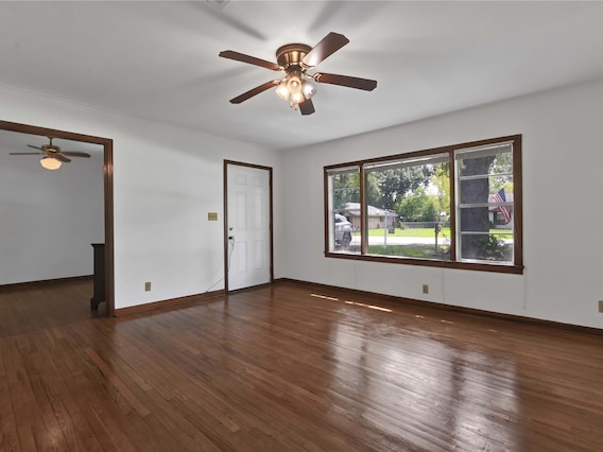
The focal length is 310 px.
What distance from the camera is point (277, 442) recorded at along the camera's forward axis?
1687 mm

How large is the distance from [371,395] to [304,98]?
7.74 ft

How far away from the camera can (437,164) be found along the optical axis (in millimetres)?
4459

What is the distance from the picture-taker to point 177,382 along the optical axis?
2314 mm

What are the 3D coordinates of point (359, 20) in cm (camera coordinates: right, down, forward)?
(41, -146, 221)

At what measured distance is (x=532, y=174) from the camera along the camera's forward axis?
3695mm

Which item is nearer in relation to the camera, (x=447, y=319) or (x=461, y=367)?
(x=461, y=367)

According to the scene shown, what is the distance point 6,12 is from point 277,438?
3.25m

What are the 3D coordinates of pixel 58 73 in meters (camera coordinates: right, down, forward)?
(-2.34, -1.46, 2.87)

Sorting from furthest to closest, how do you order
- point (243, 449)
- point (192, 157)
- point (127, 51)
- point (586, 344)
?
point (192, 157), point (586, 344), point (127, 51), point (243, 449)

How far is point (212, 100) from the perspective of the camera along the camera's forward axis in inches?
142

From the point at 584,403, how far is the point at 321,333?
2.08 metres

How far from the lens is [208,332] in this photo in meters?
3.38

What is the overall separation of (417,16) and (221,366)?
3059 mm

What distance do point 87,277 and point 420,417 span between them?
7.28 m

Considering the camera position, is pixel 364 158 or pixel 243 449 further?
pixel 364 158

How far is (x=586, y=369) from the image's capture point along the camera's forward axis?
101 inches

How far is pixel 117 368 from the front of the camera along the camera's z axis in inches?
99.0

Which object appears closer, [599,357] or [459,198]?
[599,357]

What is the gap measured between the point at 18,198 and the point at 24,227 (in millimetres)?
569

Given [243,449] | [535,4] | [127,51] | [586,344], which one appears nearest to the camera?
[243,449]

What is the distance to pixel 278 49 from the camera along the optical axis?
99.3 inches

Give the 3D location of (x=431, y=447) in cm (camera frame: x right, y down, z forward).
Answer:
(69, 118, 167)
